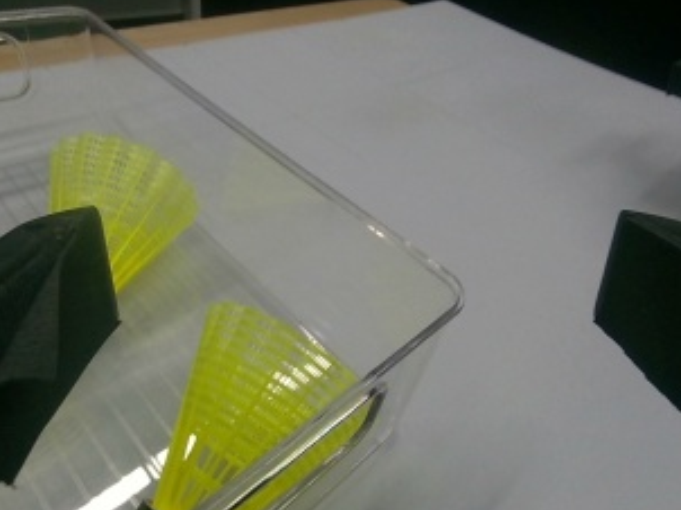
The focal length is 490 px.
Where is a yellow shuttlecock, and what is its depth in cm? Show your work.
Pixel: (111, 172)
Edges: (65, 141), (163, 246)
Size in the image = √((163 - 65)² + (246 - 141)²) = 144 px
Real size ≈ 5.9 cm
Depth = focal length × real size / size in the image = 490 × 5.9 / 144 = 20.1 cm
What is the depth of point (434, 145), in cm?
37.0
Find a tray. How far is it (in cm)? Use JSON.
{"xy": [16, 102], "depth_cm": 26.6}
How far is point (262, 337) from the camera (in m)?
0.14
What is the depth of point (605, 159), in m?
0.40
